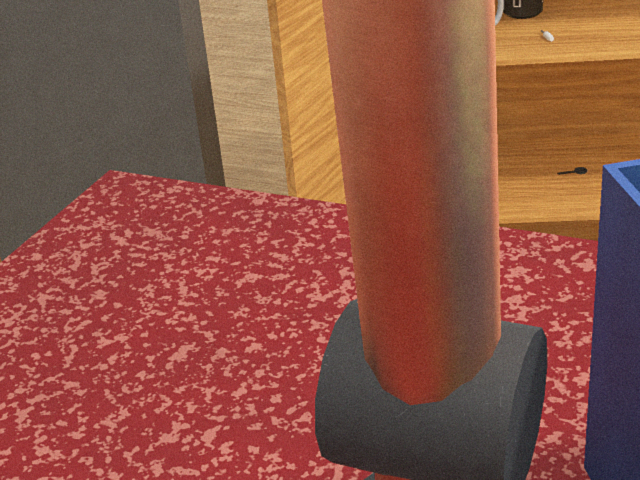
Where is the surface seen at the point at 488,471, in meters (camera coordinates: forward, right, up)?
(0.525, 0.081, -0.111)

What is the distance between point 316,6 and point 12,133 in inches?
31.17

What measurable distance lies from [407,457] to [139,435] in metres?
0.279

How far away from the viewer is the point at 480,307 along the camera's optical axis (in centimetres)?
50.7

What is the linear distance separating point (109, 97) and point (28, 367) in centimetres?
109.2

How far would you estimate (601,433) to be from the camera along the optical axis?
2.159 ft

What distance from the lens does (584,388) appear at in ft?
2.516

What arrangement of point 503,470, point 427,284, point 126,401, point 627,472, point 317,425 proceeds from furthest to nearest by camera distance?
1. point 126,401
2. point 627,472
3. point 317,425
4. point 503,470
5. point 427,284

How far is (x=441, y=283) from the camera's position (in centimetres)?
48.8

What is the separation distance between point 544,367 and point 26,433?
1.263 ft

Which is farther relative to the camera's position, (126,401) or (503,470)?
(126,401)

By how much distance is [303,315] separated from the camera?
0.869 metres

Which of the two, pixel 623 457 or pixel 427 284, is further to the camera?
pixel 623 457

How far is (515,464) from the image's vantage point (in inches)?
21.54

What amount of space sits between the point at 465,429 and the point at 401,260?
9.8cm

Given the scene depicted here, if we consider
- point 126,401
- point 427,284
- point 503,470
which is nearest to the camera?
point 427,284

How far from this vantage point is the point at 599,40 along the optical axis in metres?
1.793

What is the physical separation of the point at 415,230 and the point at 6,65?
1600 mm

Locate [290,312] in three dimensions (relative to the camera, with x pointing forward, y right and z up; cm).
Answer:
(87.4, -2.4, -5.8)

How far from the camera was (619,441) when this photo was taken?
63.0 cm

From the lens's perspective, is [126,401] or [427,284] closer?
[427,284]

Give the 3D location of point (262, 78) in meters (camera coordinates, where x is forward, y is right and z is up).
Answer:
(3.302, -0.174, 0.488)

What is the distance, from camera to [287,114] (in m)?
1.454
